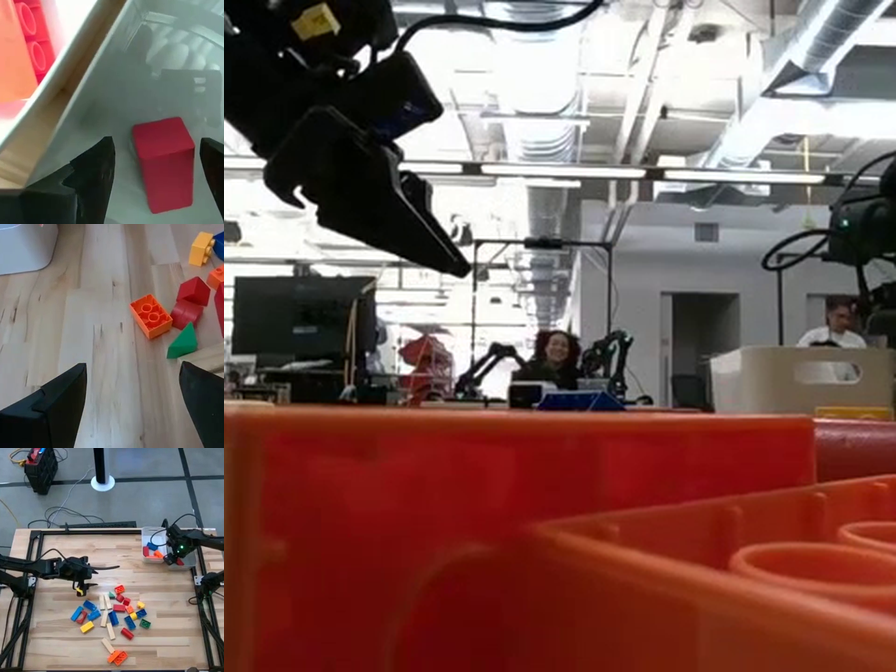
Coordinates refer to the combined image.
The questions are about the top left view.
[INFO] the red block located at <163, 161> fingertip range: 0.4 in
